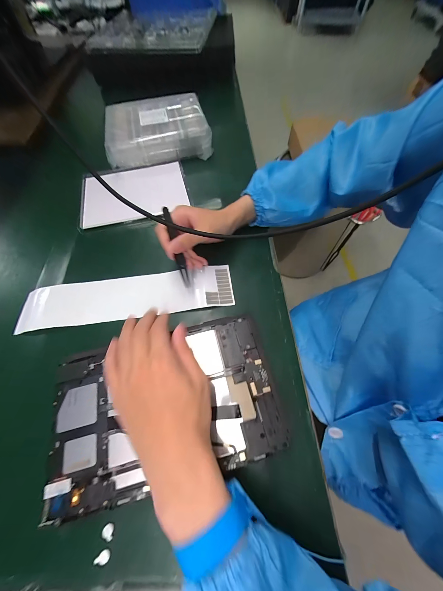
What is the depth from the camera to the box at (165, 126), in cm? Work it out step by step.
Edge pixels: (104, 140), (210, 128)
Physical size parallel to the image plane: about 24.4 cm
Size in the image = sqrt((210 - 104)^2 + (140 - 128)^2) = 107 px
Focal length: about 210 px
Depth = focal length * physical size / size in the image = 210 * 24.4 / 107 = 47.9 cm
